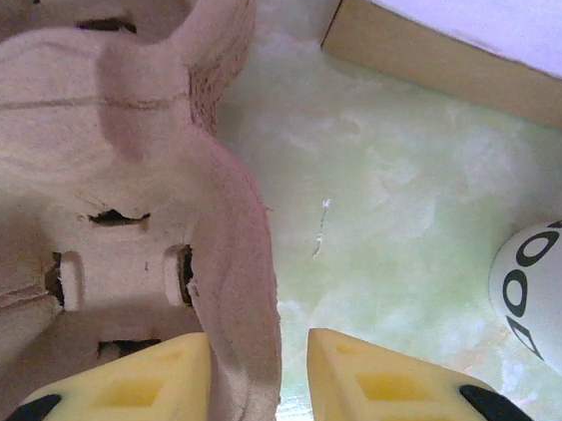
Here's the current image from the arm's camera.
A person stands in front of the camera, facing it. Which of their hands, right or left, is farther from the cream-white cup at column 529, row 271?
right
Which direction, right or left, do you sweep the cream-white cup at column 529, row 271 to get it closer to the gripper, as the camera sees it?
left
